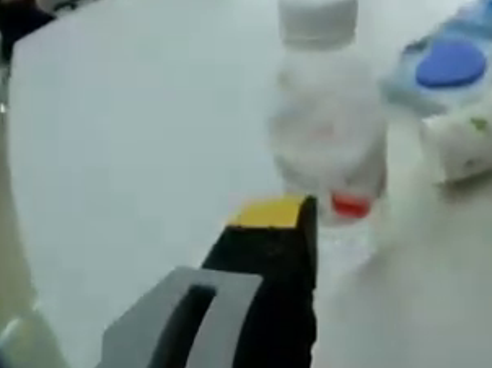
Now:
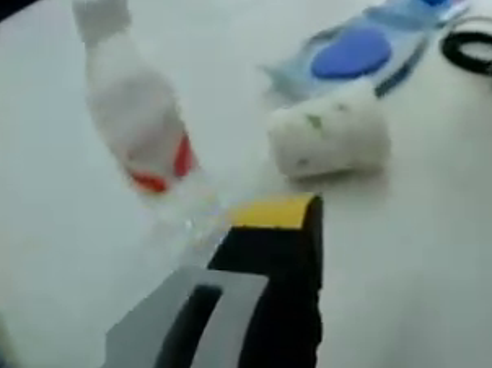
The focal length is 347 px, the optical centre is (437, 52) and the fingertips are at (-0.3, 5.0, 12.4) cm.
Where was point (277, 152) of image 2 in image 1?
[443, 155]
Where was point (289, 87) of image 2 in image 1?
[405, 97]
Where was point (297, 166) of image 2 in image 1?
[464, 168]
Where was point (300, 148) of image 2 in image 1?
[466, 151]
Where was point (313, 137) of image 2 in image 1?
[478, 139]
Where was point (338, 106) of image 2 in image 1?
out of view
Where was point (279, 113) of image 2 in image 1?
[433, 119]
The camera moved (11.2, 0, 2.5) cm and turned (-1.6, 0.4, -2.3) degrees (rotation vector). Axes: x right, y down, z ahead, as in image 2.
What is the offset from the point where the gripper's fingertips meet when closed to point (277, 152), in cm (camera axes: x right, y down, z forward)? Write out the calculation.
Same point in image 1: (443, 155)
Lens distortion: too large to triangulate
Estimated depth ≈ 21.8 cm
Right of the camera ≈ -11.2 cm
Down from the camera ≈ 7.0 cm
From the fingertips = (right, down, depth) − fingertips = (-11.2, 7.0, 21.8) − (-0.3, 5.0, 12.4) = (-10.9, 2.0, 9.4) cm
If I closed now, would that point be between the fingertips? no
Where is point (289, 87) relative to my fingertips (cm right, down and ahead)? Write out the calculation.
Same point in image 1: (405, 97)
Lens distortion: too large to triangulate
Estimated depth ≈ 31.6 cm
Right of the camera ≈ -14.5 cm
Down from the camera ≈ 3.3 cm
From the fingertips = (right, down, depth) − fingertips = (-14.5, 3.3, 31.6) − (-0.3, 5.0, 12.4) = (-14.2, -1.7, 19.2) cm
If I closed now, would that point be between the fingertips? no
